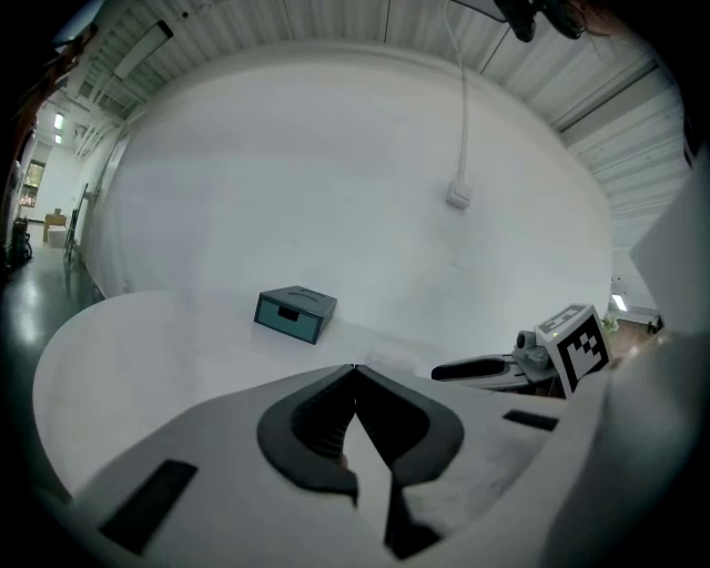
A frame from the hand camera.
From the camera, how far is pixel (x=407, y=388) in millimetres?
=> about 75 millimeters
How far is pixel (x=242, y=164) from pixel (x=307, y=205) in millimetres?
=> about 389 millimeters
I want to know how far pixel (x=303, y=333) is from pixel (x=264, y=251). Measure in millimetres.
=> about 389 millimeters
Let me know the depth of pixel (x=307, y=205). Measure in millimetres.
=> about 557 millimeters
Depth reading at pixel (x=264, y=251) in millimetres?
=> about 565 millimeters
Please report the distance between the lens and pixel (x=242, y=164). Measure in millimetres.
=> about 549 millimeters
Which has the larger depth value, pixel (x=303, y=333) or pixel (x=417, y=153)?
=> pixel (x=417, y=153)
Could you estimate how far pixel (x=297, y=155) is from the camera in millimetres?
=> about 548 millimeters
